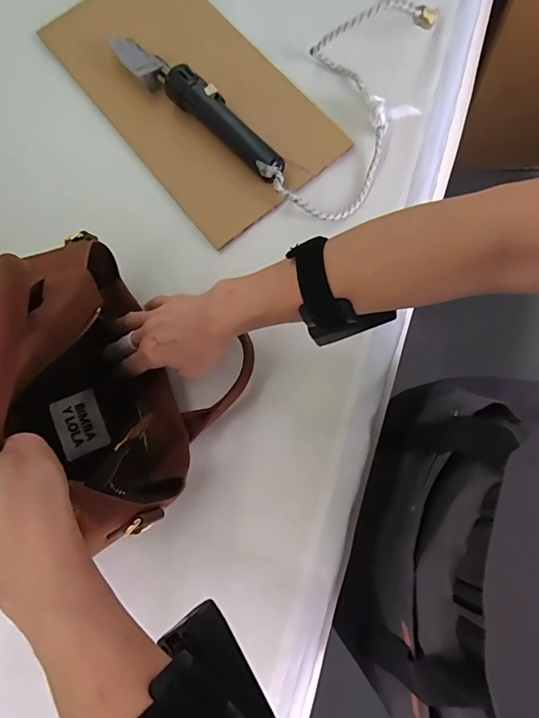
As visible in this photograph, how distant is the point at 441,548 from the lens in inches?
12.20

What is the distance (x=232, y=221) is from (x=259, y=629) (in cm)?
38.9

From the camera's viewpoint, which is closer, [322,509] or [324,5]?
[322,509]

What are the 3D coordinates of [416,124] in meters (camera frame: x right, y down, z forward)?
(0.160, -0.254, 0.486)

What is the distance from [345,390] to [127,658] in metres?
0.295

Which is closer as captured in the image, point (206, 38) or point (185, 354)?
point (185, 354)

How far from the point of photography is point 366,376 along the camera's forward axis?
43.4 cm

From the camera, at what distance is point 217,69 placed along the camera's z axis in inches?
21.51

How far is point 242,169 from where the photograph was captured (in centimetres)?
49.0

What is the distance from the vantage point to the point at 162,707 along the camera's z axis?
0.178 m

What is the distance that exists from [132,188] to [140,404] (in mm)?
256

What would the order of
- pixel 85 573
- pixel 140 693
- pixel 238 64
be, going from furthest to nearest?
pixel 238 64, pixel 85 573, pixel 140 693

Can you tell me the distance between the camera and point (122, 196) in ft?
1.722

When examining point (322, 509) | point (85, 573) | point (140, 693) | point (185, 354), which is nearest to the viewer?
point (140, 693)

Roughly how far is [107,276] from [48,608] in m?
0.311

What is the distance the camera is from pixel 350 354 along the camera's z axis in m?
0.434

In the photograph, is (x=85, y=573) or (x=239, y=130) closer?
(x=85, y=573)

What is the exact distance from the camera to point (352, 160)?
1.597 ft

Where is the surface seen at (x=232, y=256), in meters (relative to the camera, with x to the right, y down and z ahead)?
(-0.039, -0.109, 0.479)

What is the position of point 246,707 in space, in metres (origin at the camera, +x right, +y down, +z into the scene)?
(-0.012, 0.177, 0.227)

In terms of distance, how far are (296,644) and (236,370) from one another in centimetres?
23.9

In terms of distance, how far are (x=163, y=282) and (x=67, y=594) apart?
0.351 meters

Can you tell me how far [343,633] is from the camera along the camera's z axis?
2.056 ft
